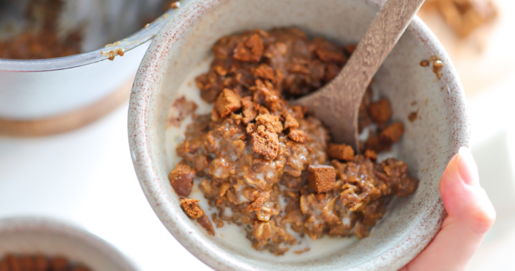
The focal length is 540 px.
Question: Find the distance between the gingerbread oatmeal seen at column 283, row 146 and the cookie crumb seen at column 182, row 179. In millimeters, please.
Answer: 44

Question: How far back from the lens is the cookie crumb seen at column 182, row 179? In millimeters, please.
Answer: 224

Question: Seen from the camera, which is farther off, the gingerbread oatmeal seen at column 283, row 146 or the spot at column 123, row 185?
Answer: spot at column 123, row 185

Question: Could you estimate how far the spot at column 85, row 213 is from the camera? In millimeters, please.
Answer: 276

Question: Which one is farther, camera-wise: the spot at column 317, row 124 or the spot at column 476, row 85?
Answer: spot at column 476, row 85

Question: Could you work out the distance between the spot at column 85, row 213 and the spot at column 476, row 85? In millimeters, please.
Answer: 227

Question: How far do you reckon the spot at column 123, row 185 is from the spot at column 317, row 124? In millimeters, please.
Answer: 108

